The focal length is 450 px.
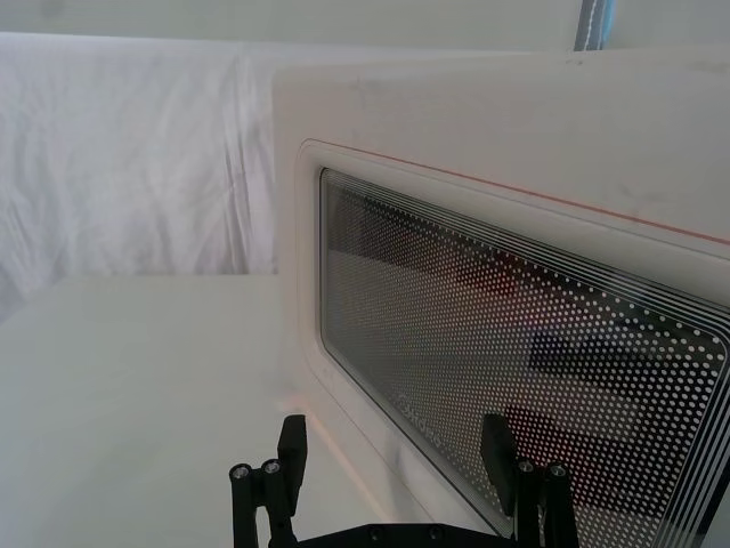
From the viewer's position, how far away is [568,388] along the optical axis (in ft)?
0.547

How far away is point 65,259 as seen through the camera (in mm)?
649

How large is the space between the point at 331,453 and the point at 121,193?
1.637 ft

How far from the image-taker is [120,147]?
61.0 centimetres

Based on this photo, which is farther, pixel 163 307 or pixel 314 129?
pixel 163 307

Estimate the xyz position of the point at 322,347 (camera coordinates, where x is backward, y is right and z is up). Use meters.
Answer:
(-0.325, -0.033, -0.053)

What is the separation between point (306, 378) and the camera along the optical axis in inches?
14.21

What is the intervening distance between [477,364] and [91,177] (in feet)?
2.056

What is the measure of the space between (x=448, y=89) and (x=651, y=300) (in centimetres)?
10.0

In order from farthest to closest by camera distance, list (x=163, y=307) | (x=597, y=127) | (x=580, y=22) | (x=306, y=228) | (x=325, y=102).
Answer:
(x=580, y=22) > (x=163, y=307) > (x=306, y=228) > (x=325, y=102) > (x=597, y=127)

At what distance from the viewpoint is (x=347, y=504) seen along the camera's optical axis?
0.968 ft

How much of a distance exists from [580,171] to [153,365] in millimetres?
411

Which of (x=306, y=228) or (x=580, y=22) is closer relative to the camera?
(x=306, y=228)

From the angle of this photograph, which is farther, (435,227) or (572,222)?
(435,227)

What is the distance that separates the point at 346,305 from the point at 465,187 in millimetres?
134

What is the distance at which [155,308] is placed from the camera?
522 millimetres

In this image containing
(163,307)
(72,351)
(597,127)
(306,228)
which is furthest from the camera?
(163,307)

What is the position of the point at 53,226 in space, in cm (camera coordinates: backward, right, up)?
(-63.2, -44.5, 6.7)

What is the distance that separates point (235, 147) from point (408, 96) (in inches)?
19.47

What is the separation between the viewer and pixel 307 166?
279 mm

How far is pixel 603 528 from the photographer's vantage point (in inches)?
6.45

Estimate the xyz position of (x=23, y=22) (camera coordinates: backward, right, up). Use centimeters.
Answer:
(-74.4, -57.1, 41.7)

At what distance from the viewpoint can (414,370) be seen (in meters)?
0.235
